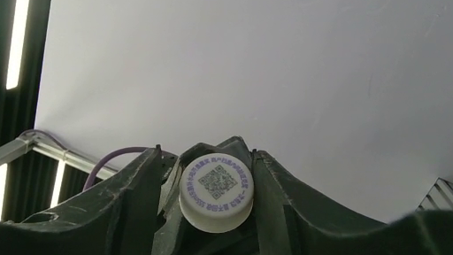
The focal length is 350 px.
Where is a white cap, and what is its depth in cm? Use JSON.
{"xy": [216, 182], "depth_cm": 13.4}
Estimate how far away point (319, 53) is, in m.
0.68
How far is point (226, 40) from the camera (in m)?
0.71
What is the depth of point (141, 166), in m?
0.12
